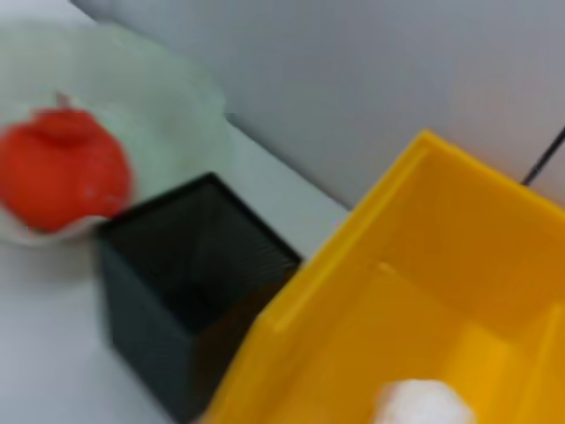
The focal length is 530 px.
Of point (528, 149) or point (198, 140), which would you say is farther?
point (198, 140)

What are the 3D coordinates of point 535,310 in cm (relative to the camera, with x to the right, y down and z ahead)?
(16.8, 6.6, 36.9)

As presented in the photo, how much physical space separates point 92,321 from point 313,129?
0.731ft

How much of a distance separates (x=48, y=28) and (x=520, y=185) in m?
0.36

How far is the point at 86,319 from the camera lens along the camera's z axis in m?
0.33

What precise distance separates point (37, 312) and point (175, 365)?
126mm

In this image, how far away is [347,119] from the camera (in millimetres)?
412

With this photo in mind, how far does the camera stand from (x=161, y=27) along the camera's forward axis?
0.49 m

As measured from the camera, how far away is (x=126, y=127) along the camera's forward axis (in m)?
0.44

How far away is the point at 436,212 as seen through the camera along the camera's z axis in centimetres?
37.2

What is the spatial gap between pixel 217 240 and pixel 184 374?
8.0 centimetres

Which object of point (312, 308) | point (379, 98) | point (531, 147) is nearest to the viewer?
point (312, 308)

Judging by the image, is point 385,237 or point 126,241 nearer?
point 126,241

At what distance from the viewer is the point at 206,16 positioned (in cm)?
44.9

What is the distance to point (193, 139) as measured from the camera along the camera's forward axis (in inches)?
16.88

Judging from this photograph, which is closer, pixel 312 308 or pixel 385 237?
pixel 312 308

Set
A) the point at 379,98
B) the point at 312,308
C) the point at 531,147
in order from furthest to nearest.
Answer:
1. the point at 379,98
2. the point at 531,147
3. the point at 312,308

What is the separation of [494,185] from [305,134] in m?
0.17

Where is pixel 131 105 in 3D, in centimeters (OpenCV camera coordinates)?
(-13.2, -9.0, 45.1)

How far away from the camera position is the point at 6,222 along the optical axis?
1.103 ft

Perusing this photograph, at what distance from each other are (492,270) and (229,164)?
0.22 m

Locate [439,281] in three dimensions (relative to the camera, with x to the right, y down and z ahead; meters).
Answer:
(0.113, 0.051, 0.401)

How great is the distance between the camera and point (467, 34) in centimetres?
32.1
